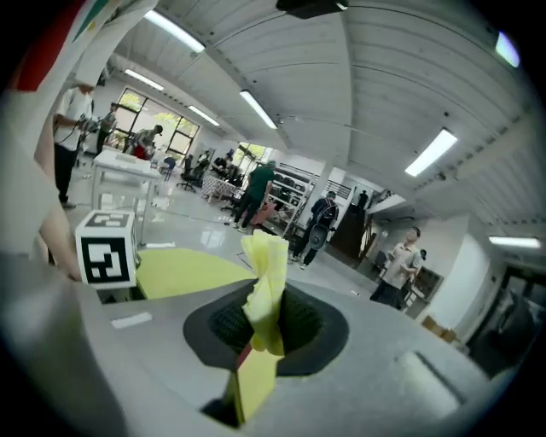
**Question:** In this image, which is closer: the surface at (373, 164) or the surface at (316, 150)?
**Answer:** the surface at (373, 164)

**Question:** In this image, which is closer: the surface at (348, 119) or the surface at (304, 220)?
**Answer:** the surface at (348, 119)

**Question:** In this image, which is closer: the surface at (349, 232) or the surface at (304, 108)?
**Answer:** the surface at (304, 108)

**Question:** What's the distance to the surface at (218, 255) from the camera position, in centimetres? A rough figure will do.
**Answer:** around 165 centimetres

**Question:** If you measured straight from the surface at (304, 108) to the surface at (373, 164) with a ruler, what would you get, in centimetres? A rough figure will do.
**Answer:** around 206 centimetres

